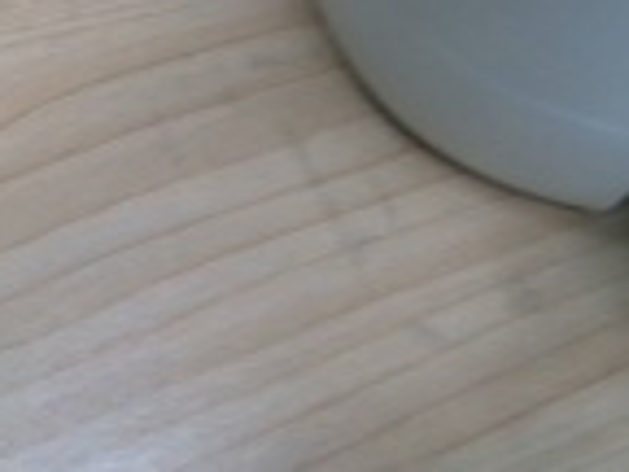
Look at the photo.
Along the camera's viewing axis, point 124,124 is 6 in out.
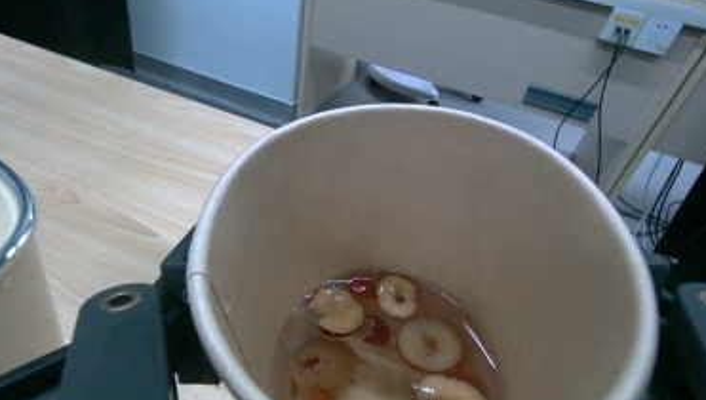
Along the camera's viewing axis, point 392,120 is 4 in out.
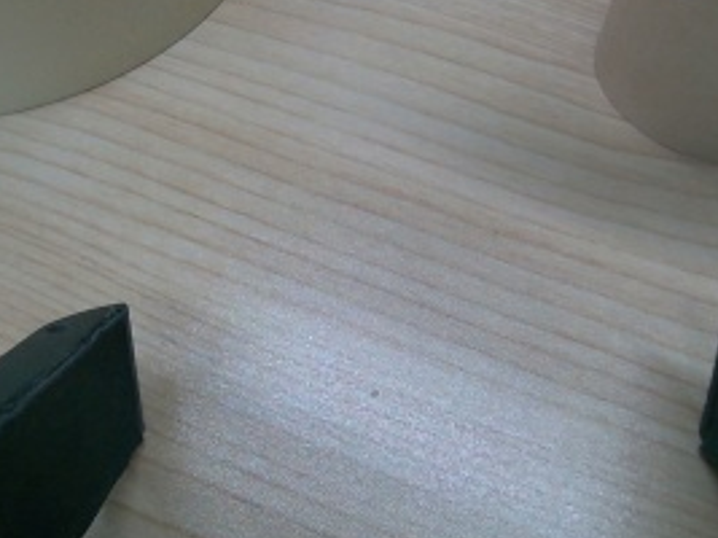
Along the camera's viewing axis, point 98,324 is 3 in out.
